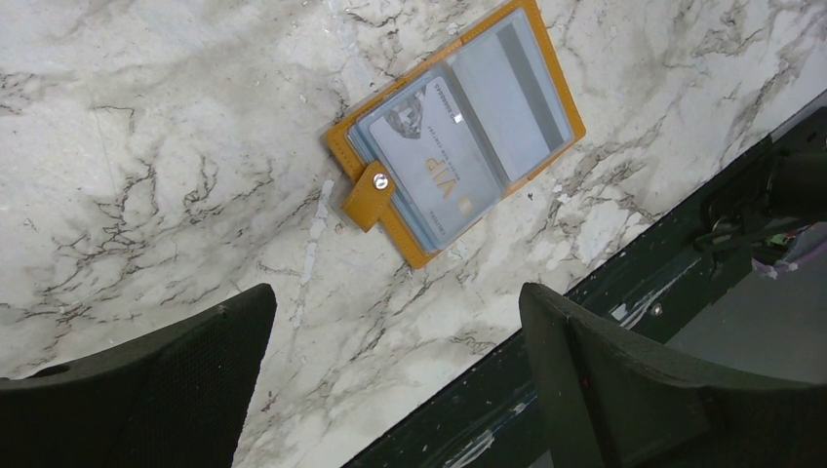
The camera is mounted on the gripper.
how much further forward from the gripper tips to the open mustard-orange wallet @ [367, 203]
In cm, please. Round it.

9 centimeters

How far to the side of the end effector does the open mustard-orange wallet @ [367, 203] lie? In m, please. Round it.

0.02 meters left

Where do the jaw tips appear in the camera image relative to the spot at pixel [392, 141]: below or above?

below

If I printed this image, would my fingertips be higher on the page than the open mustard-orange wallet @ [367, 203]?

no

